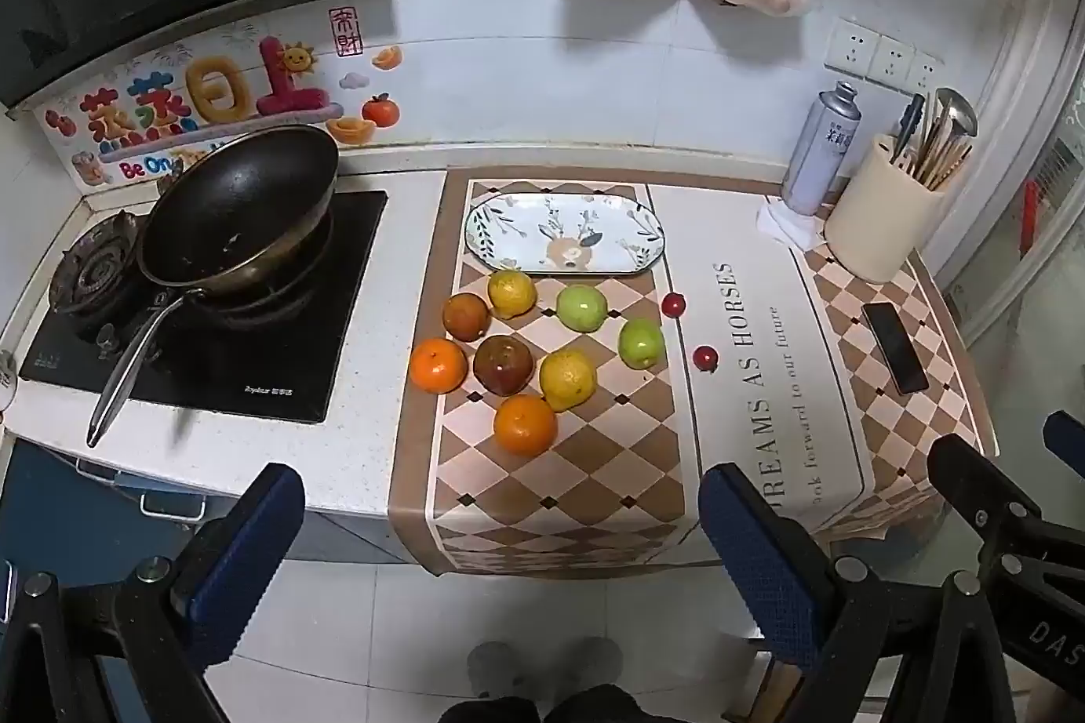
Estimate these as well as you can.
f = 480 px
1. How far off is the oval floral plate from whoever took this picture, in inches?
approximately 26.7 inches
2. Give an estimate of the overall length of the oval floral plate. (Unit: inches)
approximately 11.1 inches
